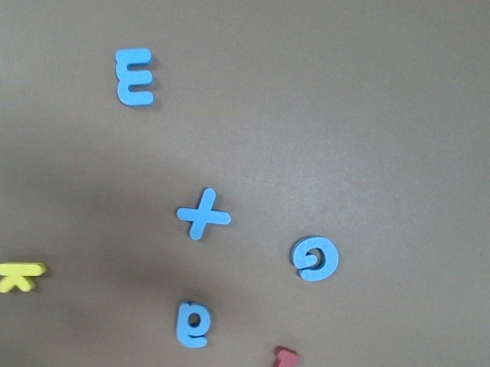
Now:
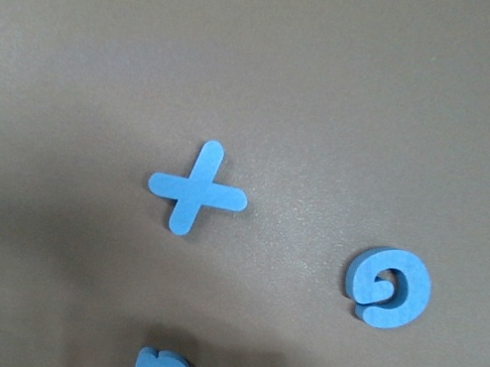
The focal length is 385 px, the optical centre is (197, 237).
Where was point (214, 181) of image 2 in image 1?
[212, 209]
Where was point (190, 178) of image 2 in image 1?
[199, 209]
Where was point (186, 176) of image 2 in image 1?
[197, 208]
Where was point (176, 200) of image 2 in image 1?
[192, 221]
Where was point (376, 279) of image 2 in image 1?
[306, 254]
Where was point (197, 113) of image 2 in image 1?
[200, 172]
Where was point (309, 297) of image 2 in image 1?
[271, 266]
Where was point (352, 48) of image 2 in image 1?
[283, 127]
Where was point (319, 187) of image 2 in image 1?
[271, 206]
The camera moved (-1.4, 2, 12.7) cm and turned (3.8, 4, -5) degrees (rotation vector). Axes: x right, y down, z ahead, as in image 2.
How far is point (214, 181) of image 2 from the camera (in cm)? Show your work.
Match in image 1: (212, 209)
Lens distortion: small
Corrected for the turn = (212, 209) rotated by (-3.8, -4, 5) degrees = (186, 235)
Shift in y = 235 - 181 = 54 px
Pixels from centre = 235 - 237 = -2 px
Depth = (focal length × move down - pixels from centre × move ahead) / shift = (385 × 2 - (-2) × 12.7) / 54 = (770 - (-25.4)) / 54 = 795.4 / 54 = 14.7 cm
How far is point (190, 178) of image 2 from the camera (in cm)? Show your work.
Match in image 1: (199, 209)
Lens distortion: small
Corrected for the turn = (199, 209) rotated by (-3.8, -4, 5) degrees = (173, 234)
Shift in y = 234 - 178 = 56 px
Pixels from centre = 234 - 237 = -3 px
Depth = (focal length × move down - pixels from centre × move ahead) / shift = (385 × 2 - (-3) × 12.7) / 56 = (770 - (-38.1)) / 56 = 808.1 / 56 = 14.4 cm
